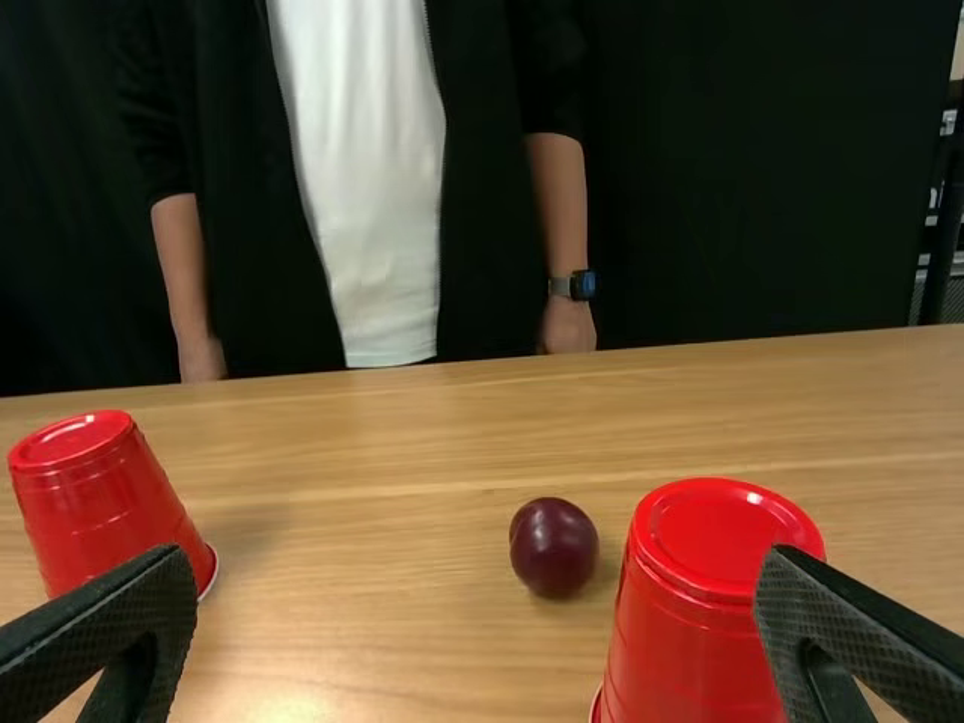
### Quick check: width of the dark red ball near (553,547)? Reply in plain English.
The dark red ball near (553,547) has a width of 2 in.

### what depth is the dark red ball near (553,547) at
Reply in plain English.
The camera sees the dark red ball near (553,547) at a depth of 12 in.

